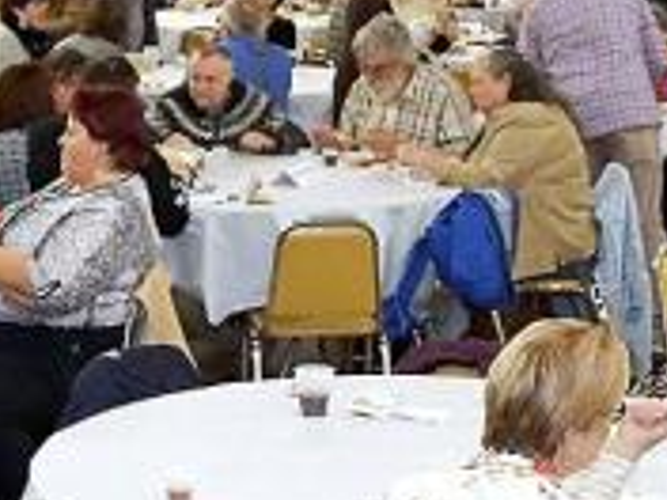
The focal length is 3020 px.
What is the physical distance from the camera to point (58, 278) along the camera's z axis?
6.49m

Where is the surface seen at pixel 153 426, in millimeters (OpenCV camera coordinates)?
(-314, 308, 5284)

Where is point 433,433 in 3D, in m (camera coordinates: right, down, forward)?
(0.17, 0.32, 5.20)

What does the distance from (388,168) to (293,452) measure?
12.8 feet

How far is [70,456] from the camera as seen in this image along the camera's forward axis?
199 inches

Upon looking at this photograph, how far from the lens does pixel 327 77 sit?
12118 millimetres

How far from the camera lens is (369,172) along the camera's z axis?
8.86 meters

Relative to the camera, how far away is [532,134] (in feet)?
27.6

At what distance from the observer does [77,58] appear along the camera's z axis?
850cm

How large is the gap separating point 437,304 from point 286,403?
3.30 meters

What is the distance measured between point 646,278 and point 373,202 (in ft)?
3.08

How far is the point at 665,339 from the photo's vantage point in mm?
8211

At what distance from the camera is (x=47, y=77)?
322 inches

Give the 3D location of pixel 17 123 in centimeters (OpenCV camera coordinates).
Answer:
(-84, -34, 804)

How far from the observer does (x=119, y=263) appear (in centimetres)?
652
